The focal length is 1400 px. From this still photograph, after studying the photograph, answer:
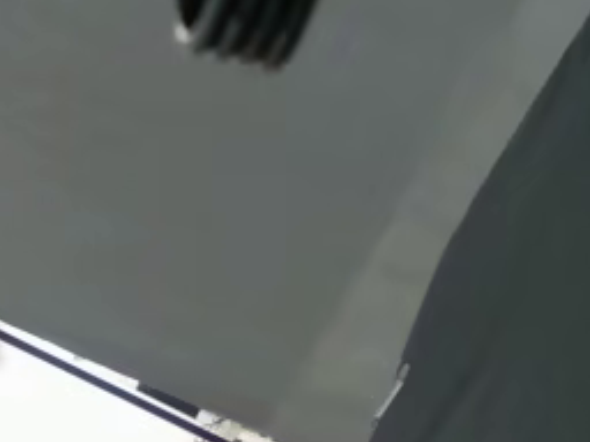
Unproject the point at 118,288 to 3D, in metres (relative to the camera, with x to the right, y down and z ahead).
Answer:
(-0.258, 0.100, 2.057)

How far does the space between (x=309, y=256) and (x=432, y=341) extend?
1.112 meters

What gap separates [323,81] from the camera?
170.4 centimetres

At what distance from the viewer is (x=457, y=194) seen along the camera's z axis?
176.0 cm

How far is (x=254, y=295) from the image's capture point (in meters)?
1.987

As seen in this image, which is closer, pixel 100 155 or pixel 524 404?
pixel 524 404

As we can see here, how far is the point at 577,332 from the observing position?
0.448 m

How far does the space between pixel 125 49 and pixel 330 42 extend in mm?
266

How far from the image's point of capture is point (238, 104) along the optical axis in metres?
1.765

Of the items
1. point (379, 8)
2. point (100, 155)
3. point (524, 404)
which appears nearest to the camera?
point (524, 404)

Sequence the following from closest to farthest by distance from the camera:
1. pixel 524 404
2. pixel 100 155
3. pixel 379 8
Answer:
pixel 524 404 < pixel 379 8 < pixel 100 155

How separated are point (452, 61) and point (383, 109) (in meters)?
0.113

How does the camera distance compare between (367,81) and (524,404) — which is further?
(367,81)

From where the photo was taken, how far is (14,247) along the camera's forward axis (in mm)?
2060

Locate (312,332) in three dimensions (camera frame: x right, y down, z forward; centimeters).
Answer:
(2.5, 16.0, 200.9)

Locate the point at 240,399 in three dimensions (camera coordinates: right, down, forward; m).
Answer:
(-0.084, 0.276, 2.152)

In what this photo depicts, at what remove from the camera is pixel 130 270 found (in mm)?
2024

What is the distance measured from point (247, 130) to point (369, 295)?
0.305 m

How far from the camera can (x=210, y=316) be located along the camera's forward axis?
6.692 ft

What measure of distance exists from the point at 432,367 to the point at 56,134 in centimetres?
123.0

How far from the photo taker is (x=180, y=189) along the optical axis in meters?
1.889

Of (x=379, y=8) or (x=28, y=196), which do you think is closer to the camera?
(x=379, y=8)

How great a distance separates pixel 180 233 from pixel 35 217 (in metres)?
0.219
